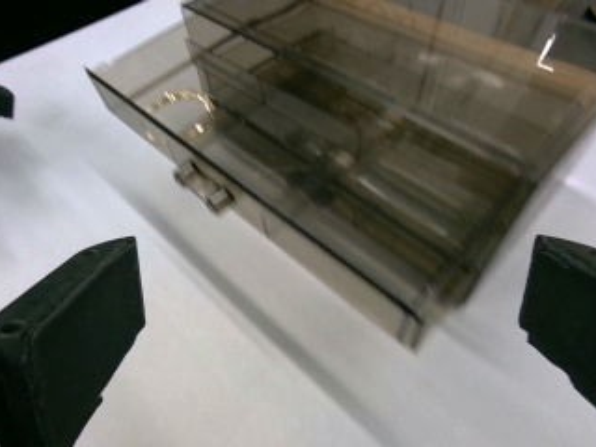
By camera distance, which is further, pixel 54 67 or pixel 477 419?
pixel 54 67

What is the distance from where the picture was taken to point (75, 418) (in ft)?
0.221

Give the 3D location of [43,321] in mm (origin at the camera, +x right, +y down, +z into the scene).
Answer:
(-38, 15, 60)

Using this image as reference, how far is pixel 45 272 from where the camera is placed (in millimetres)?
264

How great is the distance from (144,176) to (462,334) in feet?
0.822

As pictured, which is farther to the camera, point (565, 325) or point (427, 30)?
point (427, 30)

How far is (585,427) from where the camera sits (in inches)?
7.68

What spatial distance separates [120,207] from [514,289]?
0.270 meters

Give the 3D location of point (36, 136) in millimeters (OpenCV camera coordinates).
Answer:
(-230, -76, 351)

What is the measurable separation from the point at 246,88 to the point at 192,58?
0.052 meters

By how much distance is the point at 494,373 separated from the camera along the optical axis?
0.697 ft

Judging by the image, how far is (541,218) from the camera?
0.890ft

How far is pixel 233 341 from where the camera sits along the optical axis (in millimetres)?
229

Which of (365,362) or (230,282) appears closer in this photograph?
(365,362)

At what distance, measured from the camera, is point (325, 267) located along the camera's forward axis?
6.20 inches

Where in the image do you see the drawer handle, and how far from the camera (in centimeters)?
(203, 189), 18.6 centimeters

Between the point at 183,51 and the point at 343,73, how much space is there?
4.89 inches

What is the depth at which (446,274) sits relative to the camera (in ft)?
0.462
